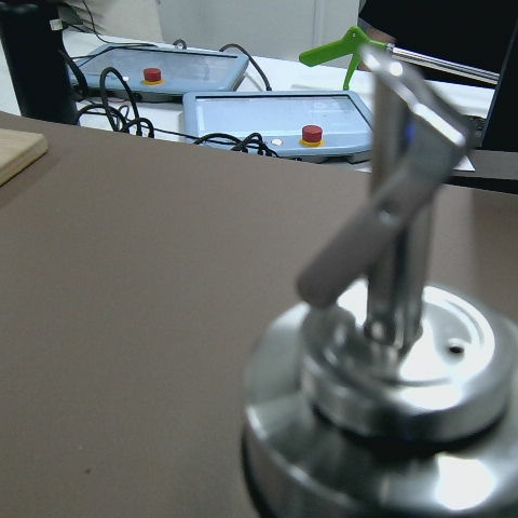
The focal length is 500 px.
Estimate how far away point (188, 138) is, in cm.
68.7
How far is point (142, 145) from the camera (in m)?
0.494
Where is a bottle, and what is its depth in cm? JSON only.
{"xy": [30, 27], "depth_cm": 60.1}
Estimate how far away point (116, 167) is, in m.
0.454
